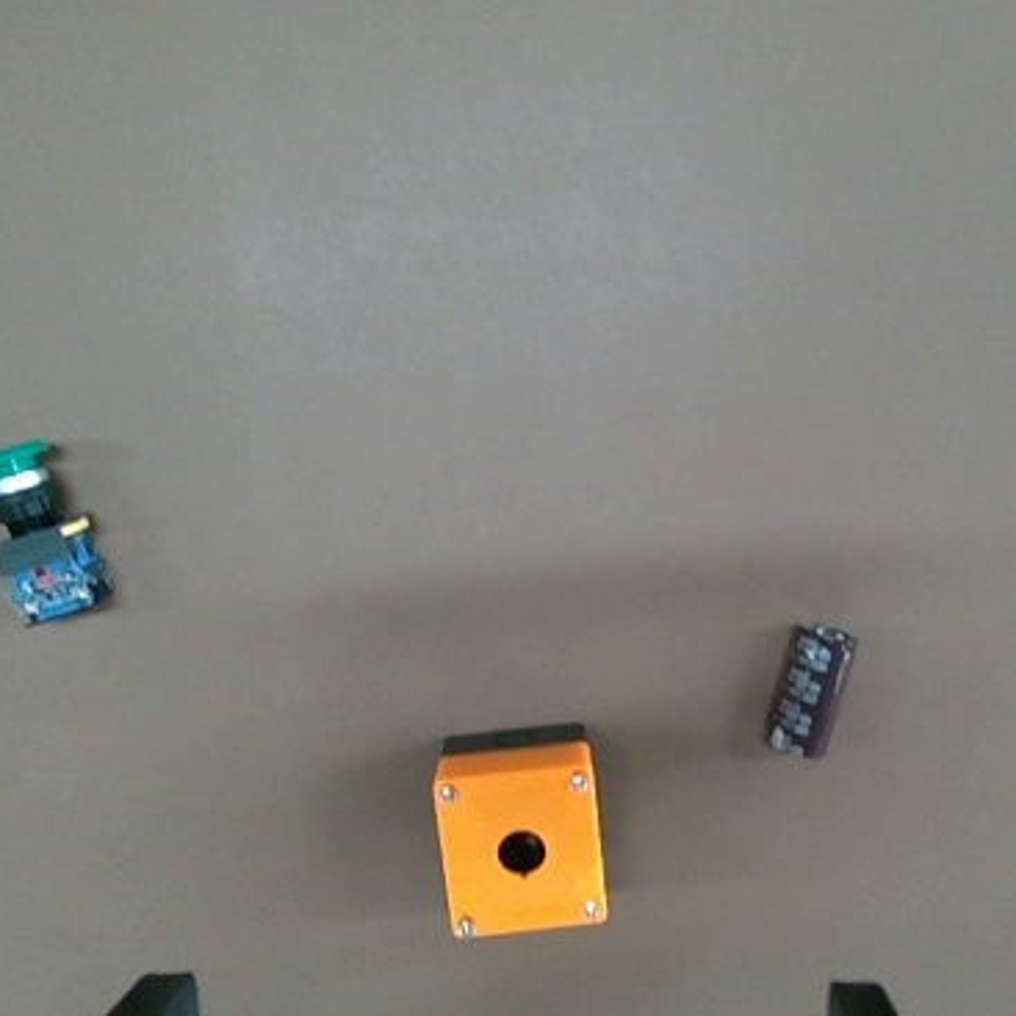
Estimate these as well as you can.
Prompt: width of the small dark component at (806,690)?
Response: 0.032 m

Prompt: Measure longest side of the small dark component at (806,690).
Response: 0.065 m

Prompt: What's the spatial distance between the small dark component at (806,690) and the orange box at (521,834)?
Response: 0.154 m

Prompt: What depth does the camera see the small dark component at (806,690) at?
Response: 0.521 m

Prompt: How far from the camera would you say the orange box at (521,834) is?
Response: 0.500 m

